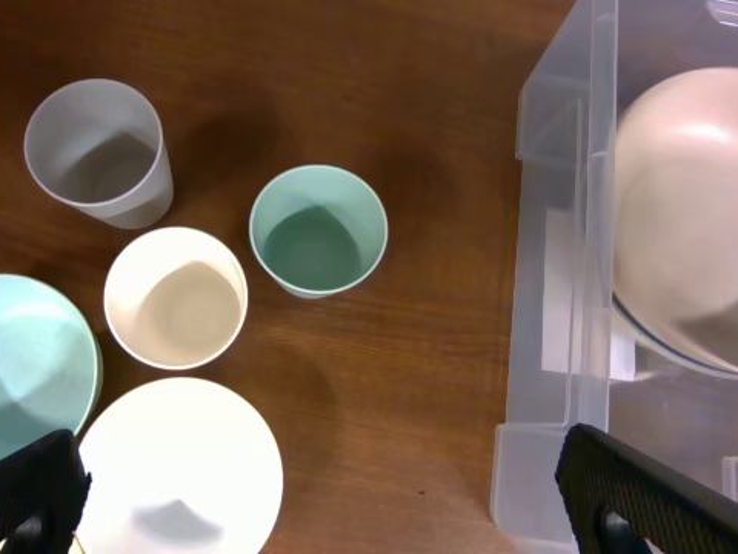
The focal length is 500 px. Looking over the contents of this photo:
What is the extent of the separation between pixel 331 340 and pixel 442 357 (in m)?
0.081

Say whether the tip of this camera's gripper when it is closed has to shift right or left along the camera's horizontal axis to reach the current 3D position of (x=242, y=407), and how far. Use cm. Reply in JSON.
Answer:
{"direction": "left", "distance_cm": 6.9}

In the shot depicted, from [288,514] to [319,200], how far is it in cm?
21.0

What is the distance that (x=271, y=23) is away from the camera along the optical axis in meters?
0.399

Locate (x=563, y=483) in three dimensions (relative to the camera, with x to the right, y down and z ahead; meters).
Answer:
(0.037, 0.040, 0.099)

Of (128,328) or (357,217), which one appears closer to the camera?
(128,328)

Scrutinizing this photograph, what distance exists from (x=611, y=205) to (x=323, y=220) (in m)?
0.186

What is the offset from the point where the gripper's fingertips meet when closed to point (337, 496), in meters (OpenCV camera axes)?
(-0.013, 0.114, 0.241)

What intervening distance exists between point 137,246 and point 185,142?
5.27 inches

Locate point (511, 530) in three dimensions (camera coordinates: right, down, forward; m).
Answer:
(0.096, 0.172, 0.346)

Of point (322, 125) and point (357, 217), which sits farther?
point (322, 125)

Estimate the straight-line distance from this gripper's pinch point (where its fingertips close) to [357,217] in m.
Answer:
0.244

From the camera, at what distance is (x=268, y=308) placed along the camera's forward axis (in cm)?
35.2

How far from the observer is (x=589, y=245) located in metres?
0.251

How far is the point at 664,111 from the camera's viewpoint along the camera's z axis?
1.165 ft

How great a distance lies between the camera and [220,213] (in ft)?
1.181

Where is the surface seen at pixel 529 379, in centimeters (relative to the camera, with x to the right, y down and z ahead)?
(11.6, 7.5, 37.4)

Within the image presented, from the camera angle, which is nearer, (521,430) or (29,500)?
(29,500)

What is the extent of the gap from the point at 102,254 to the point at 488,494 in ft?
1.048

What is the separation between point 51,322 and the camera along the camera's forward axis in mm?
320

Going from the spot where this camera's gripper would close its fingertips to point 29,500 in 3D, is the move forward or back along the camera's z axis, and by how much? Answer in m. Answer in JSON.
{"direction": "back", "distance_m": 0.021}

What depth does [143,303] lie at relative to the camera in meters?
0.311

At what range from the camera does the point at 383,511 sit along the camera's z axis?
33.9 centimetres

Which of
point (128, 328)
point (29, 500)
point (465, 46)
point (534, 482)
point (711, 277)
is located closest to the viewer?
point (29, 500)

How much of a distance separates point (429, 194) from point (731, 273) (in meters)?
0.228

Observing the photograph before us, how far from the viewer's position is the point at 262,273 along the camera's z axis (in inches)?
14.04

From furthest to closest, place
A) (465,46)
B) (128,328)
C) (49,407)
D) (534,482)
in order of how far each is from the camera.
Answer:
(465,46) → (534,482) → (49,407) → (128,328)
